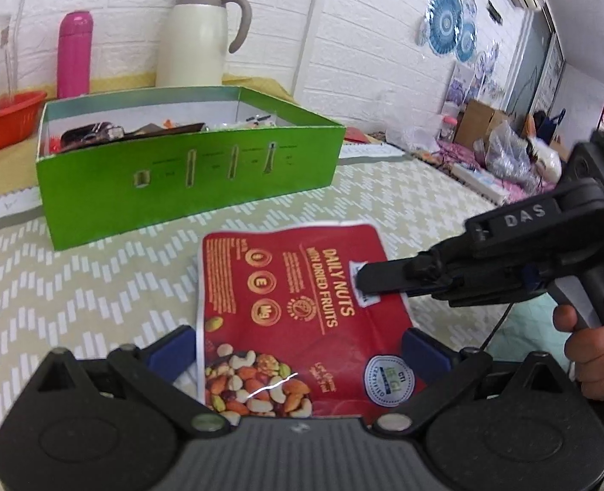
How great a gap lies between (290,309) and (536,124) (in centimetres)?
312.8

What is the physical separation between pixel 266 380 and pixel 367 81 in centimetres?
98.7

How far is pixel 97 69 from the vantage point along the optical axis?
437mm

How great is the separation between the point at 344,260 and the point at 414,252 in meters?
0.109

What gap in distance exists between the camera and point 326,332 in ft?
0.494

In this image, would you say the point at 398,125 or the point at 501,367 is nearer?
the point at 501,367

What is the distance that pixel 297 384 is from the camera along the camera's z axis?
132 millimetres

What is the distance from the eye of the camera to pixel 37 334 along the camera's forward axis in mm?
120

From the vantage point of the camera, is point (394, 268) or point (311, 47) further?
point (311, 47)

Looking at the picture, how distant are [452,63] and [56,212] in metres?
1.482

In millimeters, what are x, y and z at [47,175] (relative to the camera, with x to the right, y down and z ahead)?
(-152, -43, 141)

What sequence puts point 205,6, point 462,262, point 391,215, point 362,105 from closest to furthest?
point 462,262 < point 391,215 < point 205,6 < point 362,105

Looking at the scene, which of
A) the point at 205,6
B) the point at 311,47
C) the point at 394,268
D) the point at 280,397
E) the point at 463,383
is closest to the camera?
the point at 463,383

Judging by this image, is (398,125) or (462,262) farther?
(398,125)

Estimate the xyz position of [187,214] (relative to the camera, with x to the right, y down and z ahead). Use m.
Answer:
(-0.089, -0.024, 0.235)

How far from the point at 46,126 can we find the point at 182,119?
18.5 centimetres

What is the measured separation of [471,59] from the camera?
3.902ft

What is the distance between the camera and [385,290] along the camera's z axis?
16.8cm

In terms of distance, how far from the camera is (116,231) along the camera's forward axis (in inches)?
7.82

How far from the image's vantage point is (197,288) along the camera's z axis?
180 millimetres

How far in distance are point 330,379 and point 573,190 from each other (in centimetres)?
14.6

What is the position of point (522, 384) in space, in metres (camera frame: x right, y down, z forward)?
(0.060, 0.037, 0.065)

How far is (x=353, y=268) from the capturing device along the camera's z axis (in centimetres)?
18.1
